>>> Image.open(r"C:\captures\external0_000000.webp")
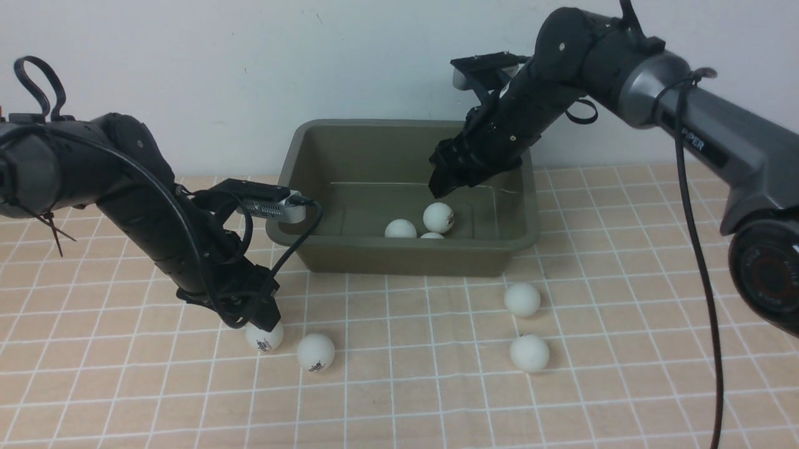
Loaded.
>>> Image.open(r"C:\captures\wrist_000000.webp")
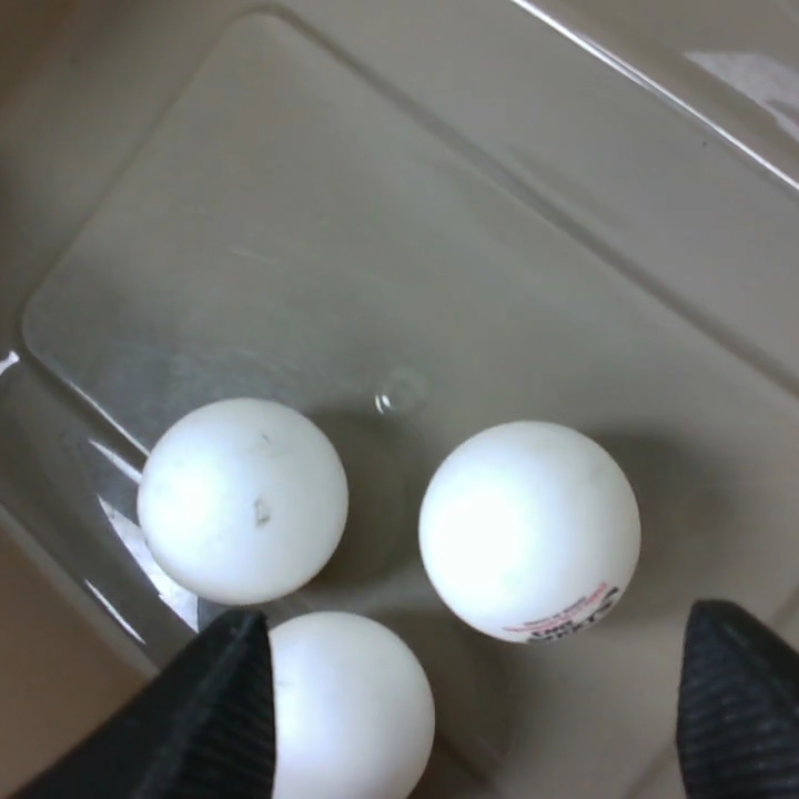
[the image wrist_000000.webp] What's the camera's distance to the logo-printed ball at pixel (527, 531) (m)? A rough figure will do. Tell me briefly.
Estimated at 0.17 m.
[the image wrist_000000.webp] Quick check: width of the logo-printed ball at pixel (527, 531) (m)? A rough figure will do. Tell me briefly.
Just about 0.04 m.
